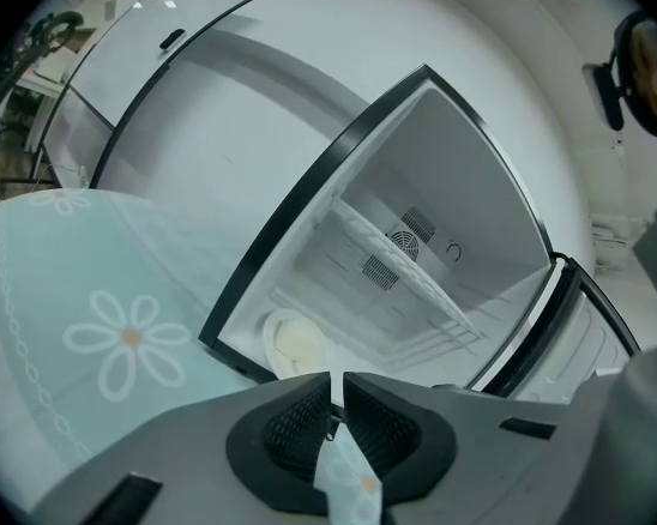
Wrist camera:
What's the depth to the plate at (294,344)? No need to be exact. Maybe 23 centimeters.
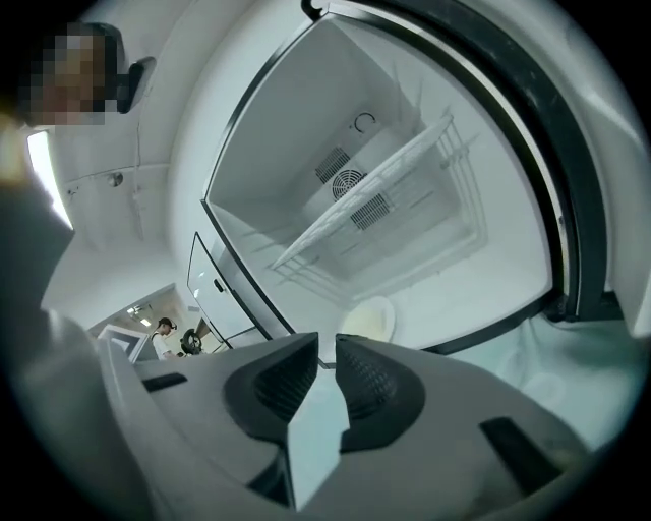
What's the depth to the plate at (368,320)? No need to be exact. Maybe 24 centimeters.
